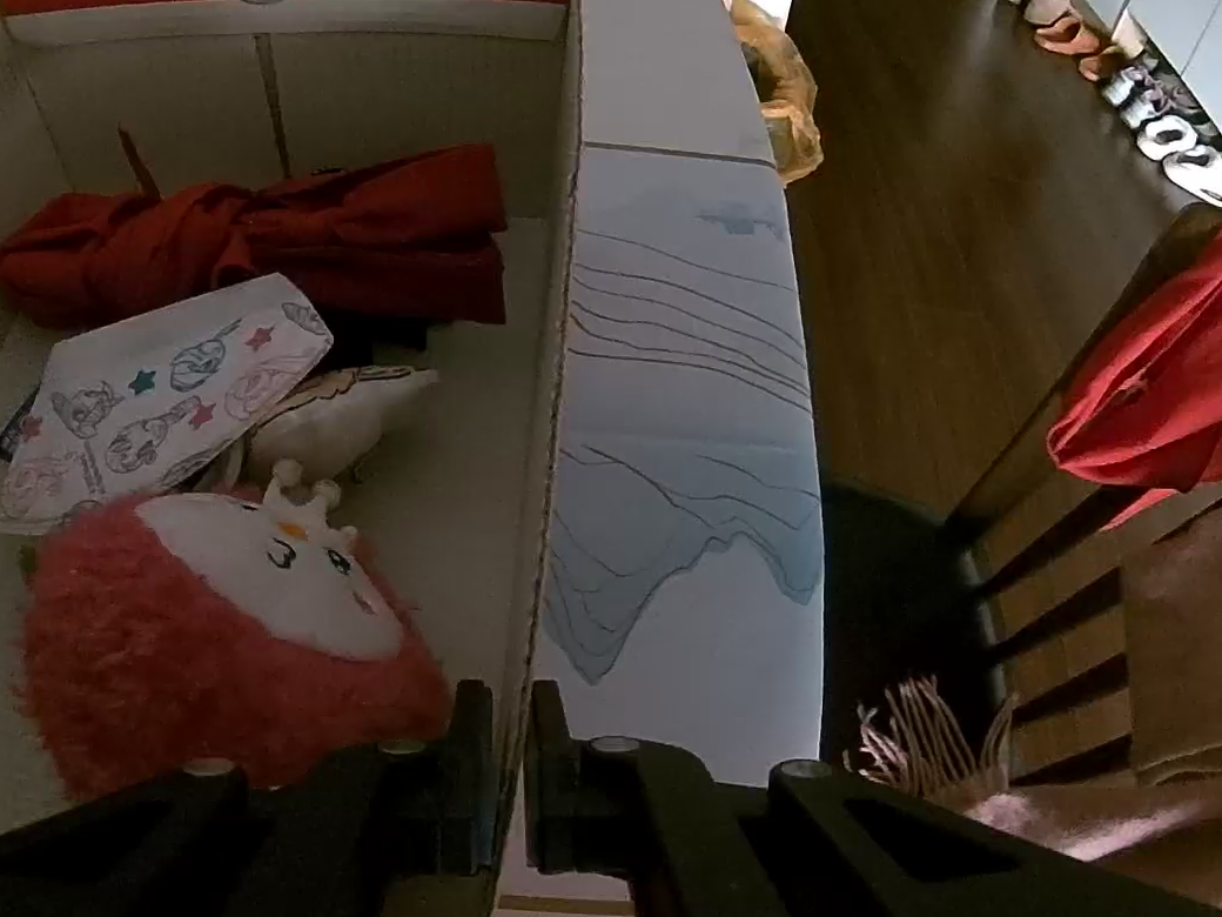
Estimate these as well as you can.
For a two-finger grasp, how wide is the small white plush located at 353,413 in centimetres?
2.4 centimetres
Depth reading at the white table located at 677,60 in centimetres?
37.7 centimetres
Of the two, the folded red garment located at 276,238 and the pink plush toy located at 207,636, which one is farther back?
The folded red garment
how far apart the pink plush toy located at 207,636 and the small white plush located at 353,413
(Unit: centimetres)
8.8 centimetres
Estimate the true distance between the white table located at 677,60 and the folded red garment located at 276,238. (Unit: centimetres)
24.0 centimetres
